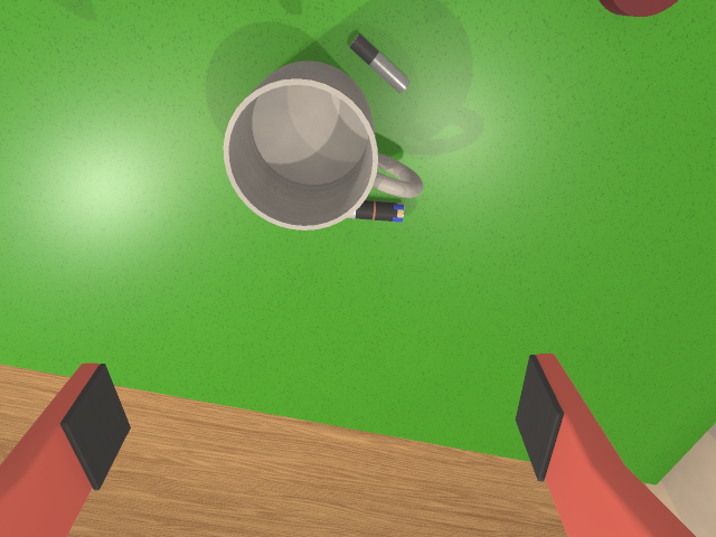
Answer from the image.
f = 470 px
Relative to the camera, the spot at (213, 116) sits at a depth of 326 mm.
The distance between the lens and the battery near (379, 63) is 301 mm.
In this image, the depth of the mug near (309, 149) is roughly 335 mm.
